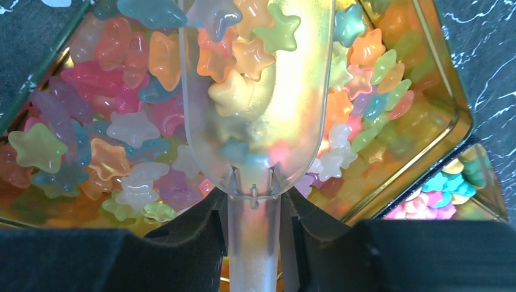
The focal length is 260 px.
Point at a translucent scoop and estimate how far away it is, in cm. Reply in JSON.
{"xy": [255, 109], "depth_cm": 10.7}
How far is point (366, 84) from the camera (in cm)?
15.5
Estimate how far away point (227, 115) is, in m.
0.107
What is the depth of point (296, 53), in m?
0.105
